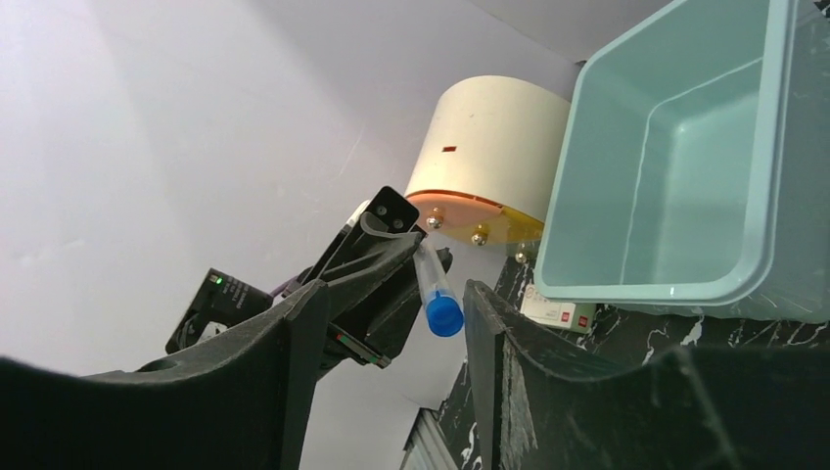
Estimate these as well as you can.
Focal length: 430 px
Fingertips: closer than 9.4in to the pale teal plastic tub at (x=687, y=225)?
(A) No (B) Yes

A

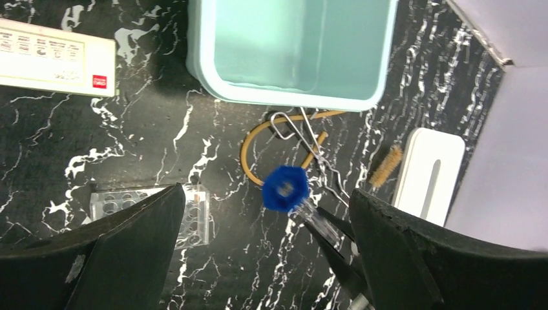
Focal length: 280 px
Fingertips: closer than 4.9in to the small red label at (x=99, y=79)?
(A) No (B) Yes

A

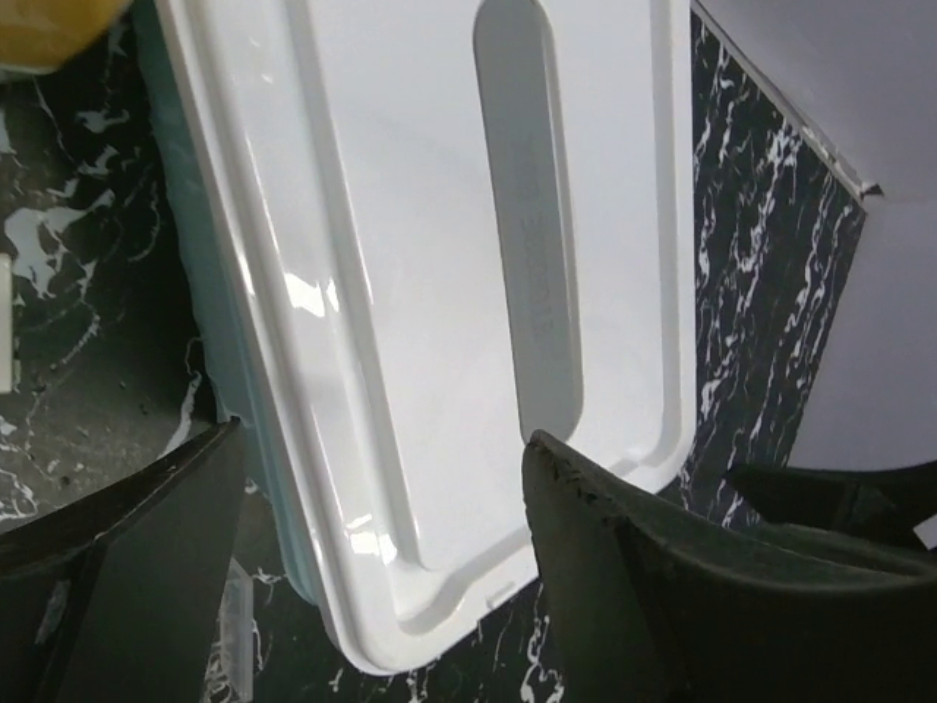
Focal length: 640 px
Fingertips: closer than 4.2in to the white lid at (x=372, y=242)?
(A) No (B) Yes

B

